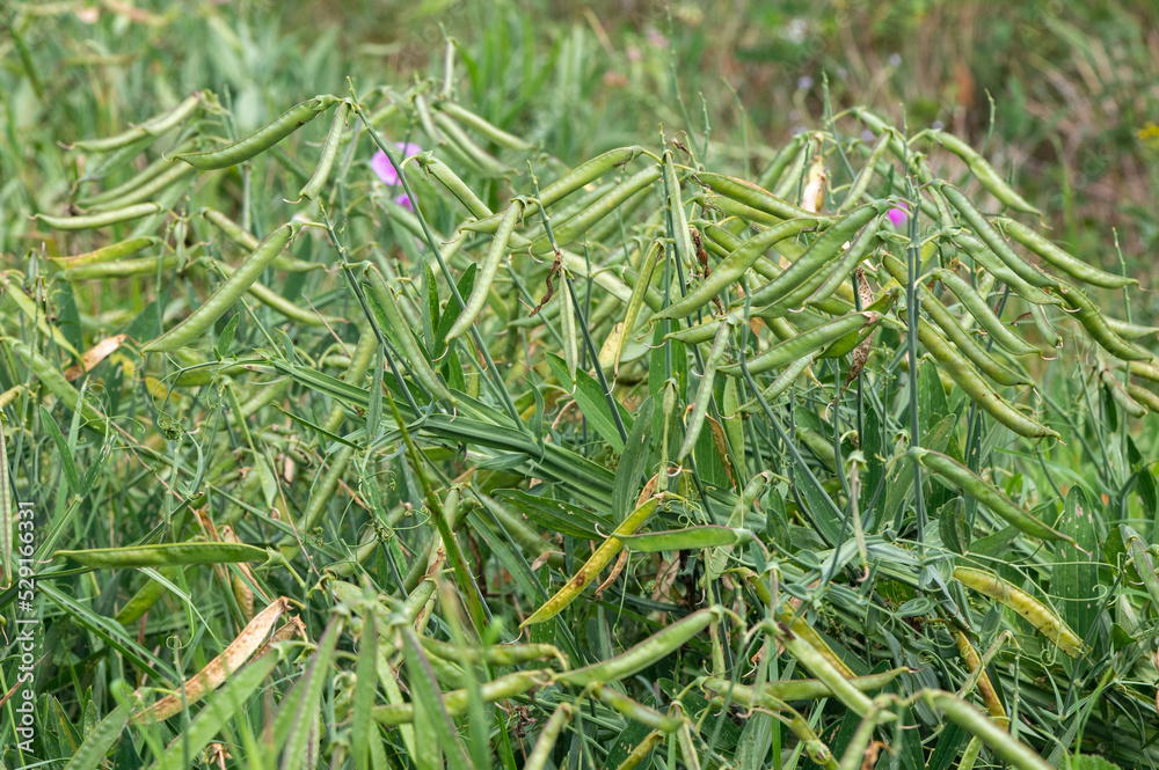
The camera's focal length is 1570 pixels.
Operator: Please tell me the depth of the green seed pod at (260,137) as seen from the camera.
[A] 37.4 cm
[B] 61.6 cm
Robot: [B]
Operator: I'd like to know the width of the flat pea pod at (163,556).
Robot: 0.8 cm
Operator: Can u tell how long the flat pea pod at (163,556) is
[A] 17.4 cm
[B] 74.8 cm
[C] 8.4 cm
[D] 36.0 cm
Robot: [C]
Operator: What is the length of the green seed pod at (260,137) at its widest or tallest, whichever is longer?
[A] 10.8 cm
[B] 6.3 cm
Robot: [B]
